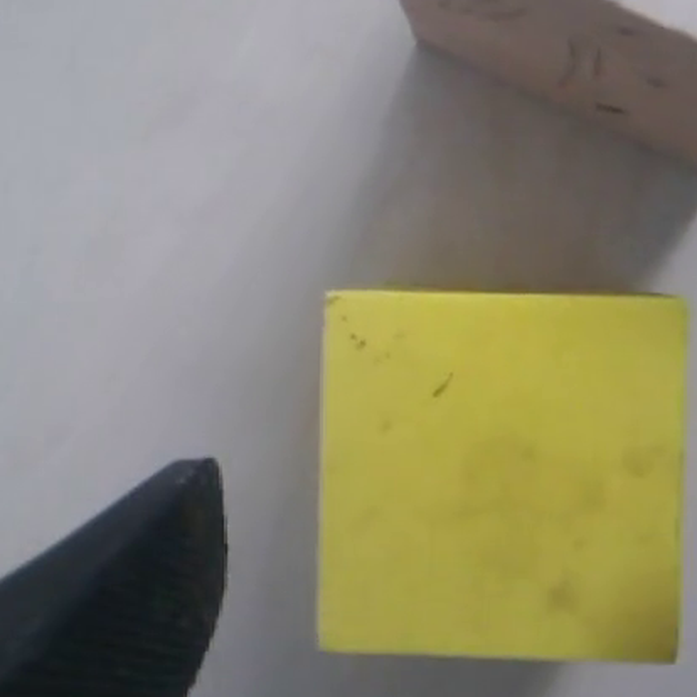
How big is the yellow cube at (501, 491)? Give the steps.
Real span ≈ 5.8 cm
Edges: (498, 656), (506, 296)
Apparent span = √((506 - 498)² + (656 - 296)²) = 360 px
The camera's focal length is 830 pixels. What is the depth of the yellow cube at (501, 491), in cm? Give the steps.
Depth = focal length · real span / apparent span = 830 · 5.8 / 360 = 13.4 cm
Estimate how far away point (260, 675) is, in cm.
20.1
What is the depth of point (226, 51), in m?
0.197
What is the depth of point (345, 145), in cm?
19.6
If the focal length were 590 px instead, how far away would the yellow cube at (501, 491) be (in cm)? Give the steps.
Depth = focal length · real span / apparent span = 590 · 5.8 / 360 = 9.5 cm
